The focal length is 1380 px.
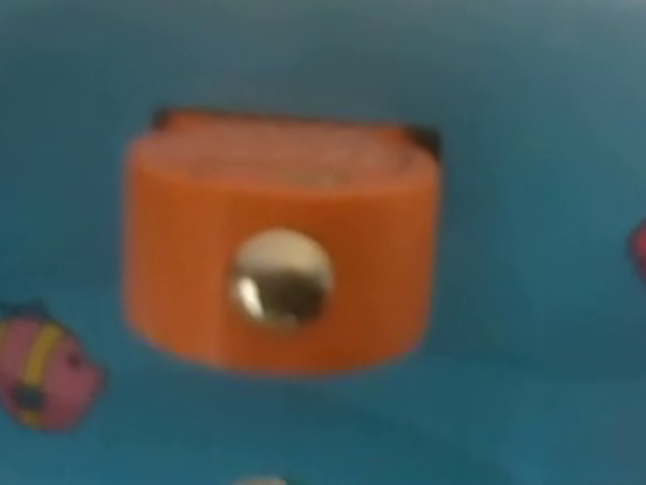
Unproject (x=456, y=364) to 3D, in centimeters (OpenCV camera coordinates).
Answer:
(1.3, 1.2, 13.6)

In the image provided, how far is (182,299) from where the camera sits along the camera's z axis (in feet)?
0.33

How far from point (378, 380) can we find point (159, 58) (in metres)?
0.04

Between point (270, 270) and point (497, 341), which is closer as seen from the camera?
point (270, 270)

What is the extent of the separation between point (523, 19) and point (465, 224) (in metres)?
0.02

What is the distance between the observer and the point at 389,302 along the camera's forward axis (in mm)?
101

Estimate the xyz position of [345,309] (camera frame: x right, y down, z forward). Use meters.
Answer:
(0.002, 0.005, 0.098)

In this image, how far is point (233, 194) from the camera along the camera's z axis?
0.10 m

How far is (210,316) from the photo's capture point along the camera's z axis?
9.9 cm

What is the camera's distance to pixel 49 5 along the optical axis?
12.8 cm

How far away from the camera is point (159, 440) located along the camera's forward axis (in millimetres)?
138

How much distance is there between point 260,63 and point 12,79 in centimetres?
2.3

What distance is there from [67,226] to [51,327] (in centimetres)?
1.0

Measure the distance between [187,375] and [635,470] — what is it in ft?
0.15

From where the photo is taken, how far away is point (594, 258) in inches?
5.23

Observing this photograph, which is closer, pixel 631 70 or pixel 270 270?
pixel 270 270

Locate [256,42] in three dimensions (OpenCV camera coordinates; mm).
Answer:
(-6, -18, 128)

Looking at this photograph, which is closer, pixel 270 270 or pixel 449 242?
pixel 270 270

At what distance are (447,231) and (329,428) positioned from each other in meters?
0.02

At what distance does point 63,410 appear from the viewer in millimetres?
137

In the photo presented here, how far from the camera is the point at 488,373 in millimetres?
136
